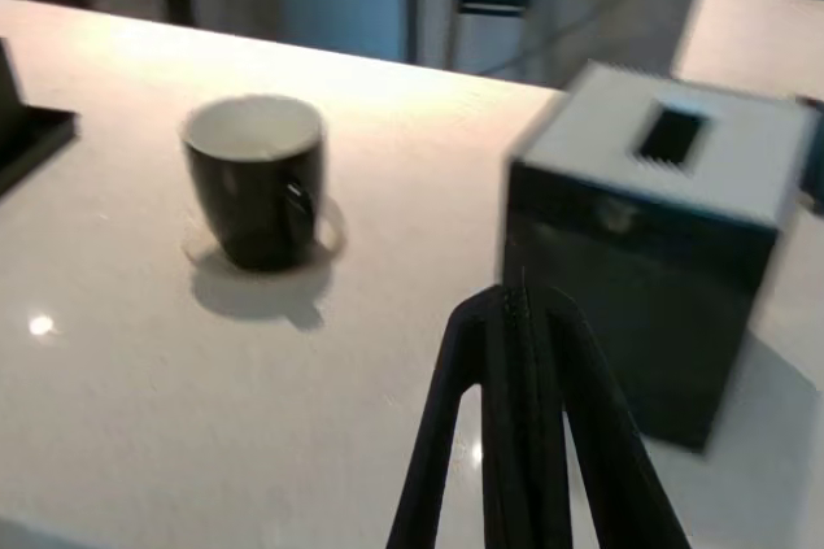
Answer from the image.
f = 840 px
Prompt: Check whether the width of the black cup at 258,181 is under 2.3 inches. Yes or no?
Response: No.

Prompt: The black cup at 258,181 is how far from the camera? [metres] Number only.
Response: 0.509

